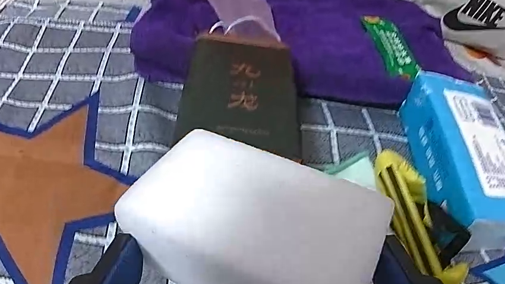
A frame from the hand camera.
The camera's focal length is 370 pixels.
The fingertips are 10.0 cm off the work surface.
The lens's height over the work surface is 22.0 cm.
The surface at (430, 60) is 1.8 cm above the work surface.
